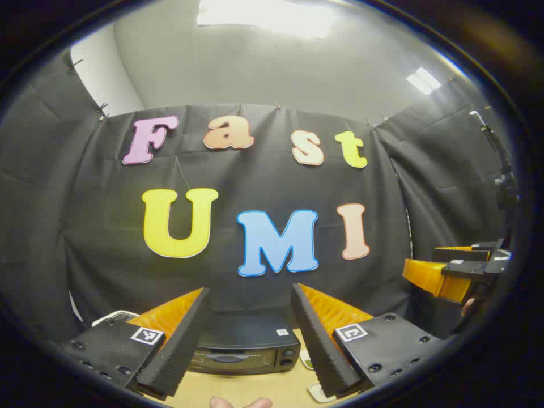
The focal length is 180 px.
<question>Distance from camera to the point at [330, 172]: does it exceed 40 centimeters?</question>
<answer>Yes.</answer>
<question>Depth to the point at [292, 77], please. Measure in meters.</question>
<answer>Seen from the camera, the point at [292, 77] lies at a depth of 1.788 meters.</answer>
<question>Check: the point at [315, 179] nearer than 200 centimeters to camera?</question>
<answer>Yes.</answer>
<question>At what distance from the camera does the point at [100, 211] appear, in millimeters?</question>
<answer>The distance from the camera to the point at [100, 211] is 583 millimeters.</answer>
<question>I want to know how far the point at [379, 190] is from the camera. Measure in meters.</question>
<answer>The point at [379, 190] lies at roughly 0.917 meters from the camera.</answer>
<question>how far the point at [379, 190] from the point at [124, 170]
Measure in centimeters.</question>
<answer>Straight-line distance, the point at [379, 190] to the point at [124, 170]: 139.8 centimeters.</answer>
